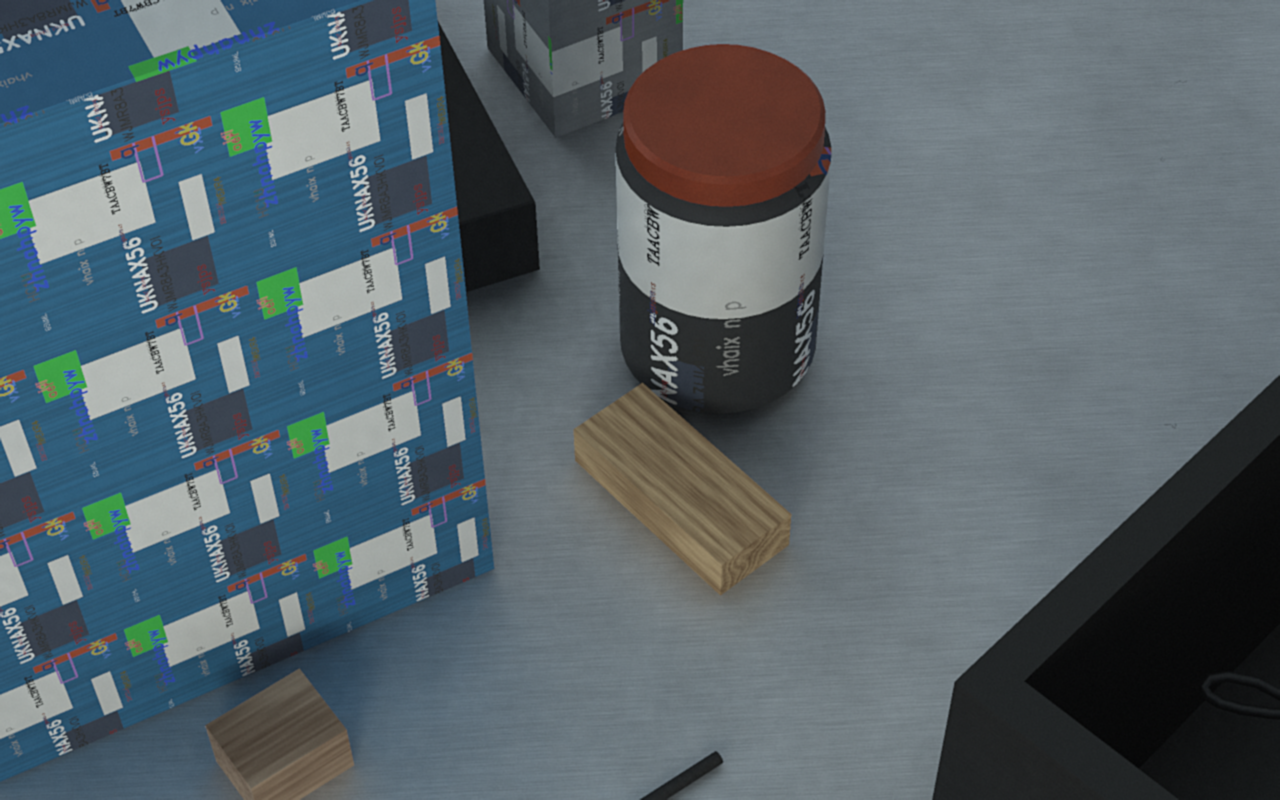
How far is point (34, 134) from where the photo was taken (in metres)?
0.578

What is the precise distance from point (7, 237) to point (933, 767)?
1.203ft

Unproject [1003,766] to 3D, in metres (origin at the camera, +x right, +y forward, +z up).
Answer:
(0.099, 0.602, -0.100)

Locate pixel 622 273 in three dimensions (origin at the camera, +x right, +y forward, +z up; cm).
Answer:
(-0.7, 84.4, 4.8)

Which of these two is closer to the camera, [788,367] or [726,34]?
[788,367]

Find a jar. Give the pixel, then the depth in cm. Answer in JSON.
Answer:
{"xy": [721, 226], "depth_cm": 78.3}

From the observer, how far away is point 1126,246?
3.044ft

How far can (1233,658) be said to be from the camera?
2.557 feet

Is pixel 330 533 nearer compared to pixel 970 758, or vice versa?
pixel 970 758

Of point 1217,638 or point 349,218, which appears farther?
point 1217,638

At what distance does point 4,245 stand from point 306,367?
0.121 metres

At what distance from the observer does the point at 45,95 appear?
0.578m

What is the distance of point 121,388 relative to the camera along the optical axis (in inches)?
26.03

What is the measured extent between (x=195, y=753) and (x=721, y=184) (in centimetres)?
27.2

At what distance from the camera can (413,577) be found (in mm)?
804

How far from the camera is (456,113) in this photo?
0.922m

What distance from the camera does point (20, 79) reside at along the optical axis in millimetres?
582

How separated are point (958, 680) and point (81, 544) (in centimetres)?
28.5
